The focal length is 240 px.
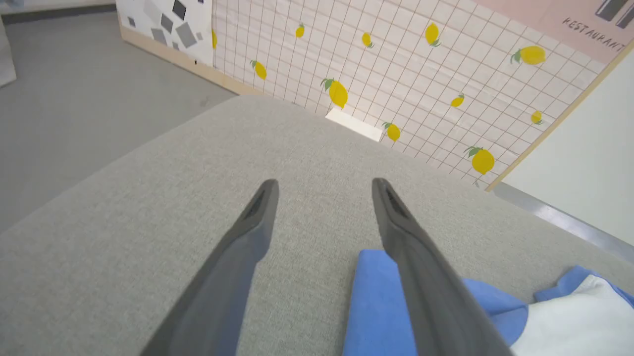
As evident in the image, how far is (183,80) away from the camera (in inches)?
43.42

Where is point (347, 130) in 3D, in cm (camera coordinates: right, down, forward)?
(6.1, -7.3, 46.0)

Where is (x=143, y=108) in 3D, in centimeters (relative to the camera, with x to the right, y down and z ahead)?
(-65.7, -22.9, 90.6)

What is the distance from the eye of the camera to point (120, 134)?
2.596ft

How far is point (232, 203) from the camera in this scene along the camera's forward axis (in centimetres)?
26.8

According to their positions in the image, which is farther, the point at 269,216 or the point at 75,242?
the point at 75,242

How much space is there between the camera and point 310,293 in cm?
21.6

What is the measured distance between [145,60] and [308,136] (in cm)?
120.5

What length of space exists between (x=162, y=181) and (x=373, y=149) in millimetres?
322

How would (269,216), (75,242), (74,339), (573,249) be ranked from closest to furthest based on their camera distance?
(269,216), (74,339), (75,242), (573,249)

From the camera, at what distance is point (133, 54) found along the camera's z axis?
115.9cm

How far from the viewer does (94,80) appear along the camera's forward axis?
950 mm

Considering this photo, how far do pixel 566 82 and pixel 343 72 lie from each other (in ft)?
2.207

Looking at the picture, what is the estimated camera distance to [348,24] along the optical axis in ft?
2.592

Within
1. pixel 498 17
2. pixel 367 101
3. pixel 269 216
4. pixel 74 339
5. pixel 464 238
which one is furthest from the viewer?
pixel 367 101

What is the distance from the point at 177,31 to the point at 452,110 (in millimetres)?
1174

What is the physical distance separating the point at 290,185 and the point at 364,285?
5.77 inches

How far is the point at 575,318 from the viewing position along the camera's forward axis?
23.0cm

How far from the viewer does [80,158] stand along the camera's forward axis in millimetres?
690

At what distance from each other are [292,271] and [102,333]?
0.488ft

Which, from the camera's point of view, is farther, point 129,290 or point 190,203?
point 190,203

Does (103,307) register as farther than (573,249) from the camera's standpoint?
No

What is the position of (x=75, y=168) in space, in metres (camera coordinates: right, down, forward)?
(-0.687, 0.001, 0.664)
